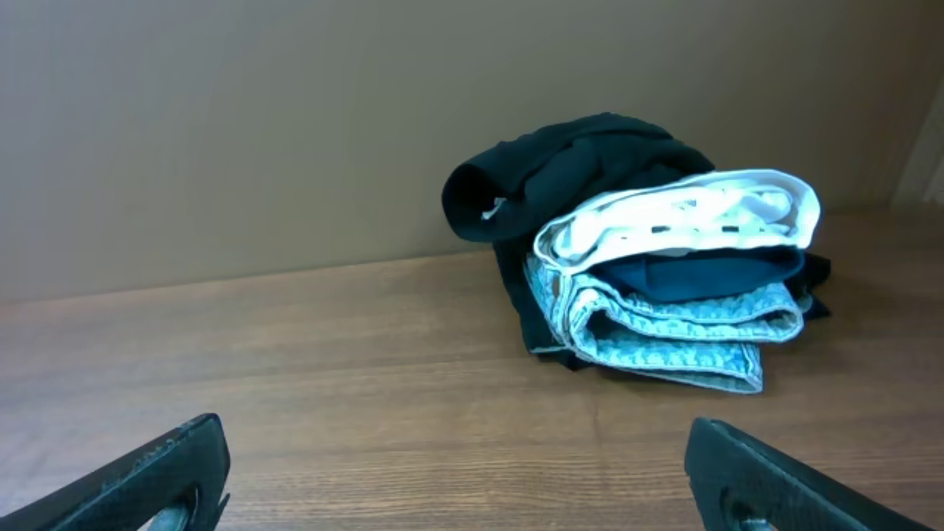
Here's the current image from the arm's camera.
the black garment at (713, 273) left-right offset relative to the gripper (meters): 0.179 right
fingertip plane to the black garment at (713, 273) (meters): 0.245
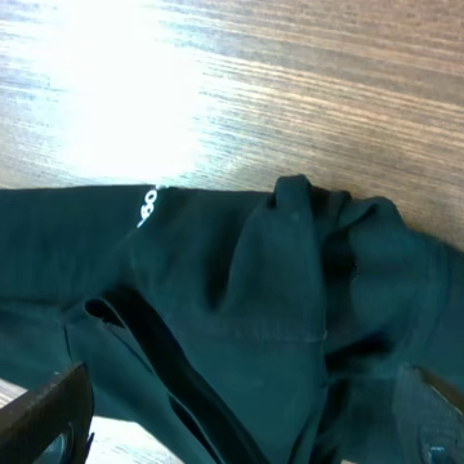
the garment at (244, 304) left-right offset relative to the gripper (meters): 0.005 left
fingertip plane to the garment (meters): 0.097
